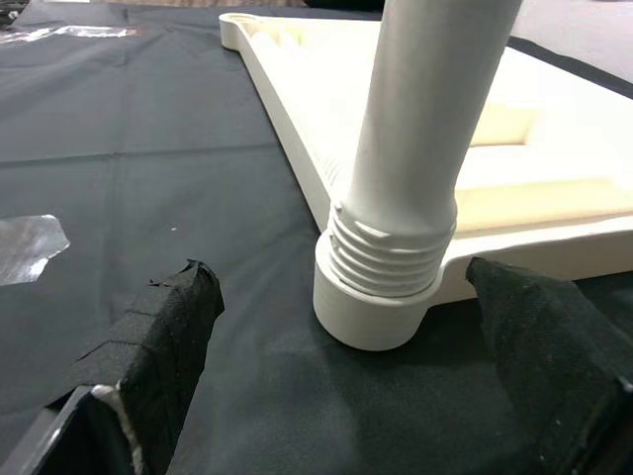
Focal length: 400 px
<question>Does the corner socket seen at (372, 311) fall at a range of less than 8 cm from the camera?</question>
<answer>no</answer>
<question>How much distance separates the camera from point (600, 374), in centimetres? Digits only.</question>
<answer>6</answer>
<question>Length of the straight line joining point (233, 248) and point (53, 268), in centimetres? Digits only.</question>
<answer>9</answer>
